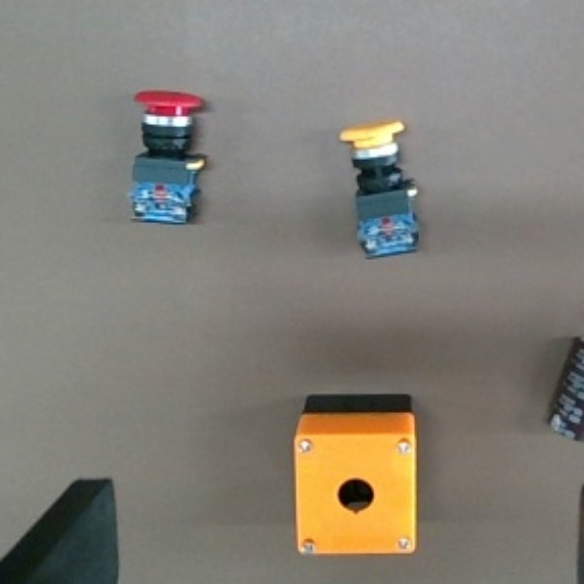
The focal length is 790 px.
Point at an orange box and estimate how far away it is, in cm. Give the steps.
Location: (354, 444)
Edge pixels: (354, 395), (357, 552)
Size in the image = √((357 - 354)² + (552 - 395)²) = 157 px
True size ≈ 9.5 cm
Depth = focal length × true size / size in the image = 790 × 9.5 / 157 = 47.8 cm
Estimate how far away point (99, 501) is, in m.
0.141
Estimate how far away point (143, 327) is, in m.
0.516
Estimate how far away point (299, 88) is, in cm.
49.0
